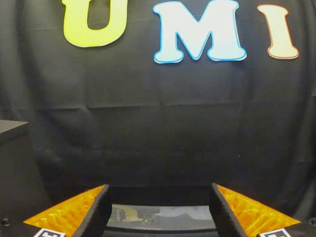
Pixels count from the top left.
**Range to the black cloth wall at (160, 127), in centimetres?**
The depth is 76.7cm.

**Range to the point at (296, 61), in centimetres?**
The depth is 67.5cm.

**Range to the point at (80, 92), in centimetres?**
The depth is 76.0cm.

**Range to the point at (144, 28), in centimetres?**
The depth is 70.6cm.

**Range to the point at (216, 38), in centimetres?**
The depth is 68.3cm.

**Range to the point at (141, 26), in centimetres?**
The depth is 70.5cm.

